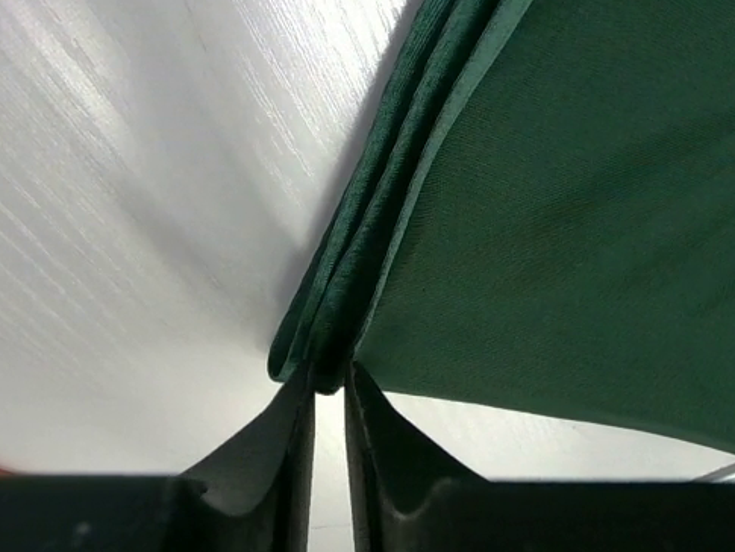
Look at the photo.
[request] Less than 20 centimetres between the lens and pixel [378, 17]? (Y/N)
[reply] Y
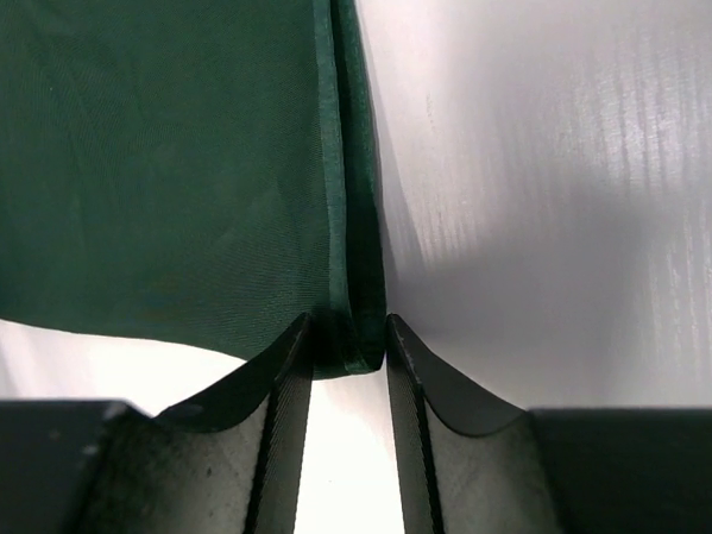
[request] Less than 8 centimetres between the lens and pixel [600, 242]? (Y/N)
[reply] N
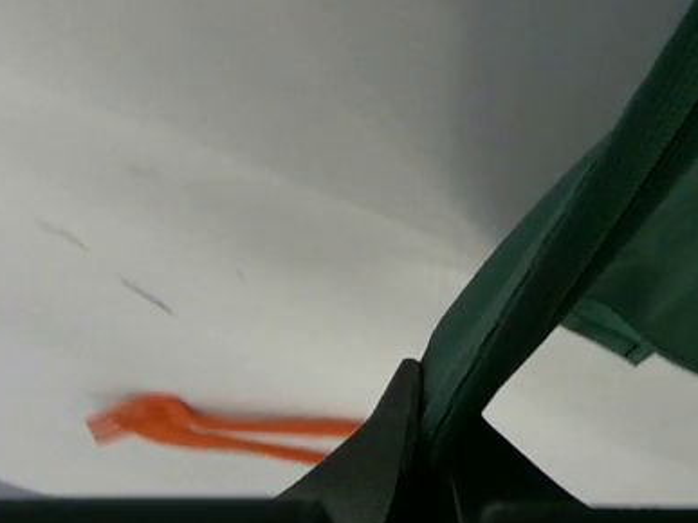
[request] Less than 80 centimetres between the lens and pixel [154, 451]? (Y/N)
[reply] Y
